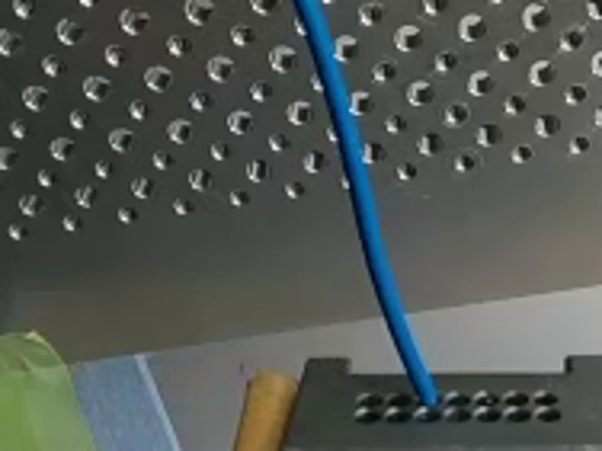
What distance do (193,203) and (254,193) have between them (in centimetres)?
2.2

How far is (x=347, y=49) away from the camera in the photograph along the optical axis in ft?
1.02

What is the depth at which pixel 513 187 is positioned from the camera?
13.02 inches

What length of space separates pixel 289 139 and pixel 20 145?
0.09 meters

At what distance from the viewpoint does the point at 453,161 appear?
0.33 m

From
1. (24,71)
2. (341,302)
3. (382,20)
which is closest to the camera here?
(382,20)

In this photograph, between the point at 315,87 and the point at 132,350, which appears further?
the point at 132,350

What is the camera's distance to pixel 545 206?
0.33 m

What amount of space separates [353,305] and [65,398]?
12.5 centimetres

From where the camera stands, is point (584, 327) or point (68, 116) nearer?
point (68, 116)

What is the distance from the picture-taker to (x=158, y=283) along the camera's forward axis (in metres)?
0.37

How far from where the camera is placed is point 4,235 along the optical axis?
36.1 centimetres

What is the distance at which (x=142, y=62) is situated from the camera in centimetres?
31.4

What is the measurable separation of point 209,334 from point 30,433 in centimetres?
9.1

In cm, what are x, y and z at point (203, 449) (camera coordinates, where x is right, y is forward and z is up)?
(-4.6, 46.8, -10.7)

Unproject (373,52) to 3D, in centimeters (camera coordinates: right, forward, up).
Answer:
(2.3, 30.5, 5.4)

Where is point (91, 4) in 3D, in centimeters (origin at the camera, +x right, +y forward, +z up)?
(-6.1, 30.4, 6.5)

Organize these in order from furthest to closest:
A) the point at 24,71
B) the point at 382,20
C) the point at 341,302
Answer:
1. the point at 341,302
2. the point at 24,71
3. the point at 382,20

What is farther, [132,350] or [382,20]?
[132,350]

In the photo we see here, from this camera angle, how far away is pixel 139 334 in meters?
0.39

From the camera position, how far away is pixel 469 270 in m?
0.36

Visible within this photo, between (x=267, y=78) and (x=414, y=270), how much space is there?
0.305 feet

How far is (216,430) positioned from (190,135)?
18.2 cm
